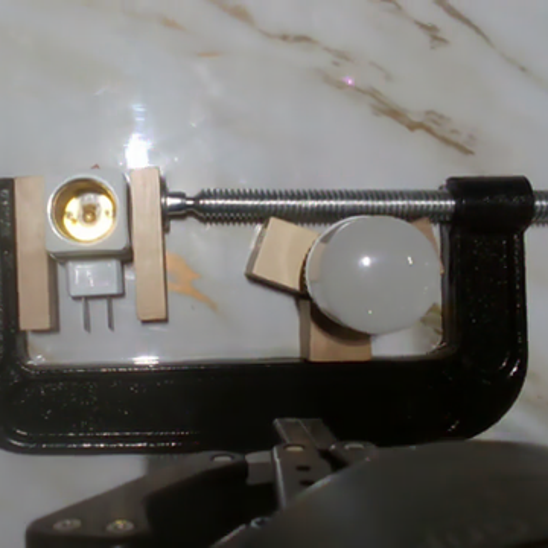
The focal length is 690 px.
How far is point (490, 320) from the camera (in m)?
0.350
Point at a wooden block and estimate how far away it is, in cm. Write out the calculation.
Position in the image: (146, 177)
Opposite edges: (143, 168), (152, 320)
Size in pixels = sqrt((152 - 143)^2 + (320 - 168)^2) = 152 px
True size: about 7.5 cm
Distance from the camera = focal length * true size / size in pixels = 690 * 7.5 / 152 = 34.0 cm
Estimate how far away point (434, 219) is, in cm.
35.0
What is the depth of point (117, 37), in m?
0.362
